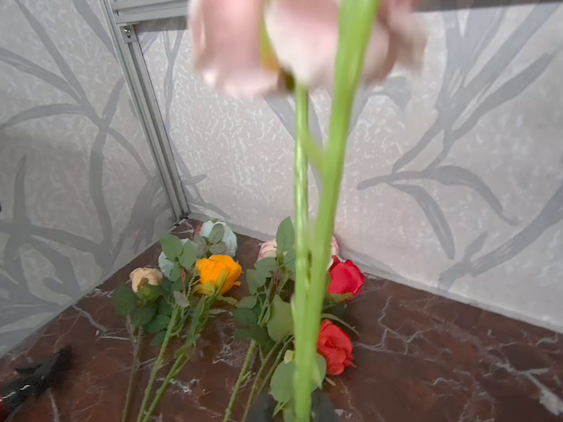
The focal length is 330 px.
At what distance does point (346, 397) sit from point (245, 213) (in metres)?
0.417

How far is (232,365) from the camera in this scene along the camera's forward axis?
43.7cm

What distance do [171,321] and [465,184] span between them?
45.3 centimetres

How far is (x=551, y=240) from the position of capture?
0.403m

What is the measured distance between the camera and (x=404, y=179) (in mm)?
476

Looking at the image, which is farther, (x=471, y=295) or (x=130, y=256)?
(x=130, y=256)

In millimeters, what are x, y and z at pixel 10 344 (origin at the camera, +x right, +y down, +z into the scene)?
(-480, 222, 583)

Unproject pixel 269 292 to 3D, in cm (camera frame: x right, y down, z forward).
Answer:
(-1.8, 11.4, 48.6)

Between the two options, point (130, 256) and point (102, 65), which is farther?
point (130, 256)

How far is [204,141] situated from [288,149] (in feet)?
0.660

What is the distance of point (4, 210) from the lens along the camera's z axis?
546 millimetres

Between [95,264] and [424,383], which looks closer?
[424,383]

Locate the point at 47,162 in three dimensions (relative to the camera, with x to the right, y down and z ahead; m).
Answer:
(-0.408, -0.078, 0.585)

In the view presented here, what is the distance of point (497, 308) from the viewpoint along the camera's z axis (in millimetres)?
465

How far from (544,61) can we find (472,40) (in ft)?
0.236

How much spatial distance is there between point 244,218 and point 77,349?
1.207 ft

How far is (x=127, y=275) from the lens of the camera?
2.040 feet

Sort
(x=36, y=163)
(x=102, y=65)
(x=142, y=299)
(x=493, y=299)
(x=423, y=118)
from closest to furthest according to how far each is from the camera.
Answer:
(x=423, y=118) → (x=493, y=299) → (x=142, y=299) → (x=36, y=163) → (x=102, y=65)

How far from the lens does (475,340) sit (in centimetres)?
41.8

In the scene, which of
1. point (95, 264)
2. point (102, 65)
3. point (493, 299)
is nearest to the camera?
point (493, 299)

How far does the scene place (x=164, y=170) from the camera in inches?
29.78

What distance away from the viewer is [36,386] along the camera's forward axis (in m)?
0.423

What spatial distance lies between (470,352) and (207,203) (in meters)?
0.579
